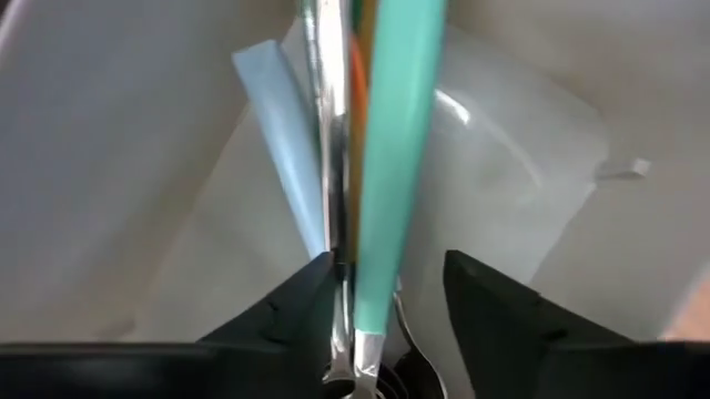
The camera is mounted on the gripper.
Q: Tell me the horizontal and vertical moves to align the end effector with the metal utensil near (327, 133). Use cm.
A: Go 1.8 centimetres to the left and 4.0 centimetres up.
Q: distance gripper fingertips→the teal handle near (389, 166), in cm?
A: 4.0 centimetres away.
